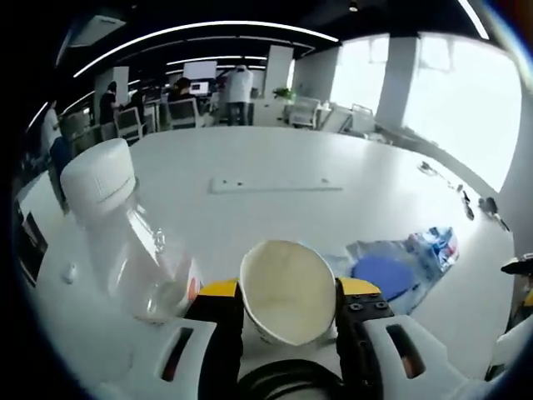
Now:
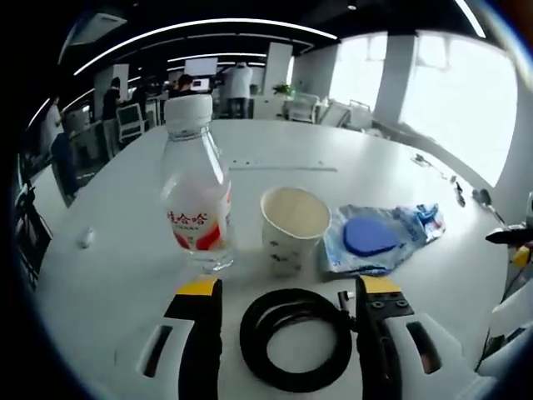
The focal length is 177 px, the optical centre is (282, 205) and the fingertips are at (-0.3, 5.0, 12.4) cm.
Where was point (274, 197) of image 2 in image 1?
[259, 257]
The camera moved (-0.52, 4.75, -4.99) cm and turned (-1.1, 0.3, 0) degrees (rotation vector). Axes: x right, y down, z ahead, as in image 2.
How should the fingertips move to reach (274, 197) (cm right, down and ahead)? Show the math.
In image 1: (259, 257)
Lens distortion: small
Corrected for the turn = (259, 257) rotated by (1.1, -0.3, 0) degrees = (258, 253)
Disparity in y = 253 - 197 = 56 px
Pixels from centre = 253 - 205 = 48 px
Depth = (focal length × move down - pixels from centre × move ahead) / disparity = (177 × 4.75 - 48 × (-4.99)) / 56 = (840.75 - (-239.52)) / 56 = 1080.27 / 56 = 19.3 cm
Right of the camera = (x - centre x) × depth / focal length = (274 - 282) × 19.3 / 177 = -0.9 cm
Down from the camera = (y - centre y) × depth / focal length = (197 - 205) × 19.3 / 177 = -0.9 cm
From the fingertips = (right, down, depth) - fingertips = (-0.9, -0.9, 19.3) - (-0.3, 5.0, 12.4) = (-0.6, -5.9, 6.9) cm
Between the fingers? no
